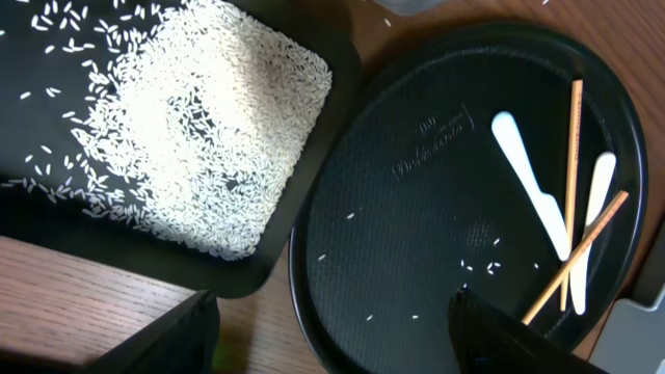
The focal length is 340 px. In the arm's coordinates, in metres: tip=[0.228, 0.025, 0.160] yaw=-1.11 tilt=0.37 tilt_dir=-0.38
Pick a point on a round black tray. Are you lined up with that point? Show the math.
Round black tray: pixel (416, 209)
Spot straight below the gripper: (273, 187)
Offset right in the picture ≈ 0.121 m
Offset up in the picture ≈ -0.024 m
Picture right, in the arm's axes = (cos(yaw), sin(yaw)) = (cos(-1.11), sin(-1.11)) = (0.445, -0.896)
Picture up, in the arm's axes = (-sin(yaw), cos(yaw)) = (0.896, 0.445)
Move = offset right · picture right + offset up · picture up = 0.121 · (0.445, -0.896) + (-0.024) · (0.896, 0.445) = (0.032, -0.119) m
Target = tip + move = (0.228, 0.025) + (0.032, -0.119) = (0.260, -0.094) m
Length of the move = √(0.032² + (-0.119)²) = 0.123 m
Lined up (within 0.02 m)? 0.123 ≥ 0.02, so no
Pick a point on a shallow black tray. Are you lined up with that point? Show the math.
Shallow black tray: pixel (313, 197)
Spot straight below the gripper: (273, 187)
Offset right in the picture ≈ 0.031 m
Offset up in the picture ≈ -0.010 m
Picture right, in the arm's axes = (cos(yaw), sin(yaw)) = (cos(-1.11), sin(-1.11)) = (0.445, -0.896)
Picture up, in the arm's axes = (-sin(yaw), cos(yaw)) = (0.896, 0.445)
Move = offset right · picture right + offset up · picture up = 0.031 · (0.445, -0.896) + (-0.010) · (0.896, 0.445) = (0.005, -0.032) m
Target = tip + move = (0.228, 0.025) + (0.005, -0.032) = (0.233, -0.007) m
Length of the move = √(0.005² + (-0.032)²) = 0.032 m
Lined up (within 0.02 m)? 0.032 ≥ 0.02, so no
